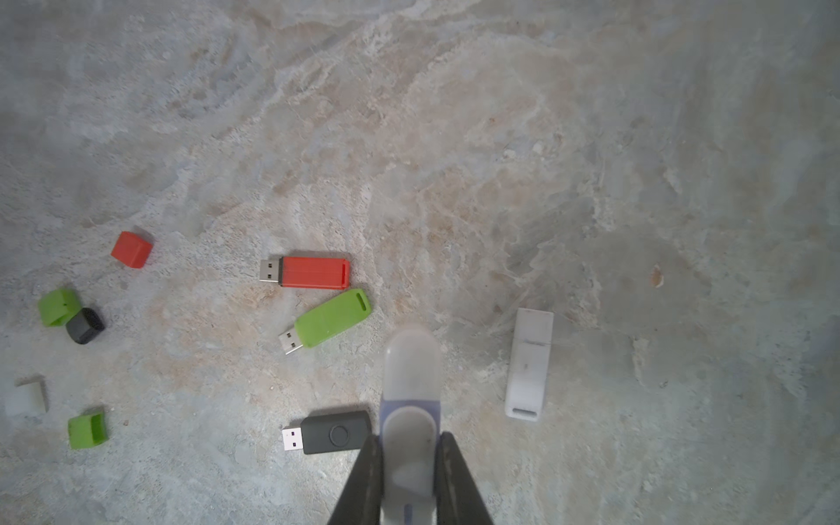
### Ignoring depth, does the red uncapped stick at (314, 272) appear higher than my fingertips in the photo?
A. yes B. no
A.

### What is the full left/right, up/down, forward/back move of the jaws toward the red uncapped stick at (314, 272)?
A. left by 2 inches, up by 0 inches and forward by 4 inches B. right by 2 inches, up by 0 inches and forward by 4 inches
A.

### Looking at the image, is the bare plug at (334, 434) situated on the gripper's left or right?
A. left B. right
A.

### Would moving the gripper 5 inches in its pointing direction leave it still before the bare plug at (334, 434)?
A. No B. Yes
A.

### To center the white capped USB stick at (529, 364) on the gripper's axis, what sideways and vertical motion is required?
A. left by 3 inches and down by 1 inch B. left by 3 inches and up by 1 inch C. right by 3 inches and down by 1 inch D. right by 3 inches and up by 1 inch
C.

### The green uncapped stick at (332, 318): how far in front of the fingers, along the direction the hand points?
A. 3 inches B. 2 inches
A.

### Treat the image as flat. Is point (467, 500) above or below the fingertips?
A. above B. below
B.

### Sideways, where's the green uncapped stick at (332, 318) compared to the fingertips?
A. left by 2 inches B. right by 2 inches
A.

